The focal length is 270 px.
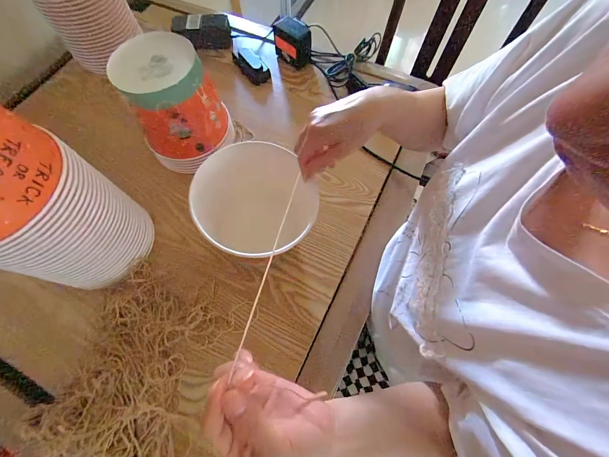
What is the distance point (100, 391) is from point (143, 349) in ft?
0.22

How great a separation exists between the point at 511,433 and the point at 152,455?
1.309ft

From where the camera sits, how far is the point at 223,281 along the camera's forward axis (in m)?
0.44

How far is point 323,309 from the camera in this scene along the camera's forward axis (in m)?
0.43

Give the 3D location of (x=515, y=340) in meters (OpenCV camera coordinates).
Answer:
(0.158, 0.084, 0.207)

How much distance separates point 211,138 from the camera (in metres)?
0.48

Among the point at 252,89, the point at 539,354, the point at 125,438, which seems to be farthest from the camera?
the point at 252,89

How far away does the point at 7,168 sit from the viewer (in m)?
0.25

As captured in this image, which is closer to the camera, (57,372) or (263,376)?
(263,376)

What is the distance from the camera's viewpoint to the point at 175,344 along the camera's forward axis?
397mm

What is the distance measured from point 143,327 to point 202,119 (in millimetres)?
339

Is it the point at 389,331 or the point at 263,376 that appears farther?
the point at 389,331

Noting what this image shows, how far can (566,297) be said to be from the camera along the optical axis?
0.609ft

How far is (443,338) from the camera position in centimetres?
27.4

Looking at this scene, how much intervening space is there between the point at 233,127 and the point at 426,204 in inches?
15.82

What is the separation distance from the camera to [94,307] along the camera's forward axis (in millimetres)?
414

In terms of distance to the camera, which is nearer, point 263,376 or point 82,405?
point 263,376

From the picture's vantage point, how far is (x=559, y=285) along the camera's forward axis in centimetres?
19.1

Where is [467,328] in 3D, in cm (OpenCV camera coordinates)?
(14.4, 8.9, 24.4)

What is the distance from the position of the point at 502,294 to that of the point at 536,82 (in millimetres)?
189

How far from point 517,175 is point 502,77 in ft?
0.38

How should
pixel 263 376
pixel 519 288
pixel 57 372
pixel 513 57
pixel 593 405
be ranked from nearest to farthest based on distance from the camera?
1. pixel 593 405
2. pixel 519 288
3. pixel 263 376
4. pixel 513 57
5. pixel 57 372

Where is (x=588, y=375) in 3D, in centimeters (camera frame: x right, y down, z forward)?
(17.1, 8.9, 16.7)
